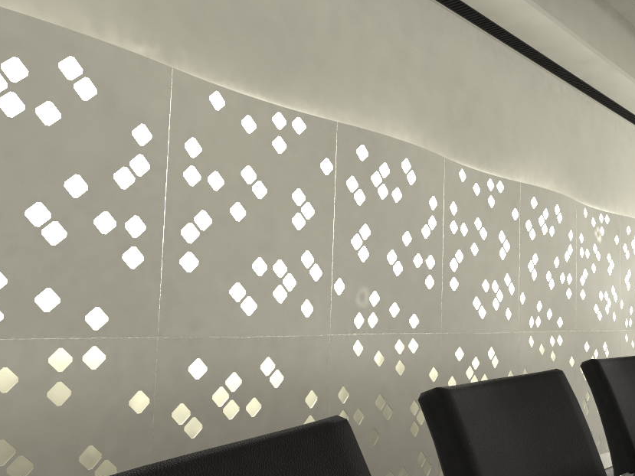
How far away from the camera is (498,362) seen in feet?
8.92

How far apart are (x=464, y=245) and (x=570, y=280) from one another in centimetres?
112

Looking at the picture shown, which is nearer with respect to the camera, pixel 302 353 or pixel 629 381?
pixel 629 381

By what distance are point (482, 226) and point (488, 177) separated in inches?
8.7

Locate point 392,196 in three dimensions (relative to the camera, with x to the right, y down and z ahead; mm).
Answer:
(251, -139, 2263)

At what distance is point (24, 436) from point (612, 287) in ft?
11.0

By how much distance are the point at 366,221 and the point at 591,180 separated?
2.03 meters

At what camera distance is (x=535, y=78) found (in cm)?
322

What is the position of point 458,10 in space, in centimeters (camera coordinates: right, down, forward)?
(56, -90, 267)

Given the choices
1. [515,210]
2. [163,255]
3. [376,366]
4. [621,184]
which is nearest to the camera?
[163,255]

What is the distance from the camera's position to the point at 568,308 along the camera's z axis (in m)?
3.27

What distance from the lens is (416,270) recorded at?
2.37 m

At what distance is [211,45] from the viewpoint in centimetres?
183

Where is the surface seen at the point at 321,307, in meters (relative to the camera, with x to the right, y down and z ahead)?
(0.01, 0.20, 2.00)

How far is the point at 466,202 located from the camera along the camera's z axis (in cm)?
264

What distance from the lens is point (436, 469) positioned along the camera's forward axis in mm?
2400

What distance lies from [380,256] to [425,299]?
298 millimetres

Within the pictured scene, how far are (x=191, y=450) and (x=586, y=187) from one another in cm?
275

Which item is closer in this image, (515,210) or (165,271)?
(165,271)

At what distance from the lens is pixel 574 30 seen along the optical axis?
358 cm

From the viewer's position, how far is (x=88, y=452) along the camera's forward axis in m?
1.53

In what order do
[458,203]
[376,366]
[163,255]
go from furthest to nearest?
[458,203] > [376,366] > [163,255]

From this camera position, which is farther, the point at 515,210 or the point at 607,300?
the point at 607,300
